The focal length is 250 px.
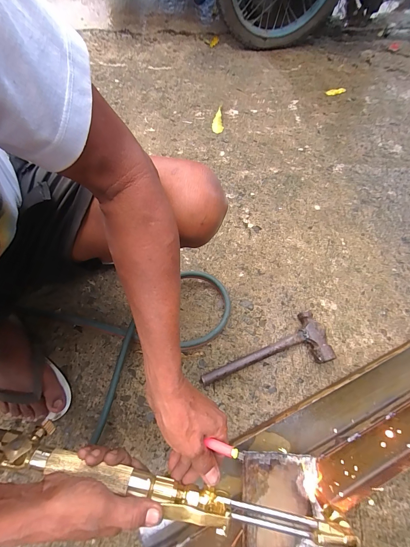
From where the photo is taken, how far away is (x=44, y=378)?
1.480ft

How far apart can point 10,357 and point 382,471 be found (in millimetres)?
671

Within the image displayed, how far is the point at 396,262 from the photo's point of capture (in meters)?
0.63

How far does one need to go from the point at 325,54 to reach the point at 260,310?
1.18 metres

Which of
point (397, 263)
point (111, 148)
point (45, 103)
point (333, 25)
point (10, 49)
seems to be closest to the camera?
point (10, 49)

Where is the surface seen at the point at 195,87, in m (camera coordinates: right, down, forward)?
(-0.040, -0.738, 0.992)

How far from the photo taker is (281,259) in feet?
2.07

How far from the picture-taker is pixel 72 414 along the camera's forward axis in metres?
0.47

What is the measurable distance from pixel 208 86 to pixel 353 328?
1033mm

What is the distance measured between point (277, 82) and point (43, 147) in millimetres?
1120

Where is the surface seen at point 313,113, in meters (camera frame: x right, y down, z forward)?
(0.384, -0.565, 0.898)

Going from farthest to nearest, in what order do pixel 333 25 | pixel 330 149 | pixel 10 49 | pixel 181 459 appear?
1. pixel 333 25
2. pixel 330 149
3. pixel 181 459
4. pixel 10 49

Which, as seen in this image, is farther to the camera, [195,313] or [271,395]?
[195,313]

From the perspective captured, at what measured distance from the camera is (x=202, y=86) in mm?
1005

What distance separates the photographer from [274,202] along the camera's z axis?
71.7 cm

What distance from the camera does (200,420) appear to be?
11.46 inches

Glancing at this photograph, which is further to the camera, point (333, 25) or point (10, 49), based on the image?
point (333, 25)

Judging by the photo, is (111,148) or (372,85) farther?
(372,85)

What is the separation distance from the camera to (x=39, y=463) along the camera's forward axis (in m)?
0.30

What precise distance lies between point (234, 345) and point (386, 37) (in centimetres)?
146.2

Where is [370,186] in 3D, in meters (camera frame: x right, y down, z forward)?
(0.481, -0.255, 0.747)

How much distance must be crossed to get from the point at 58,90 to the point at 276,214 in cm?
61.0

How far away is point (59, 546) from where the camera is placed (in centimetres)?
40.8
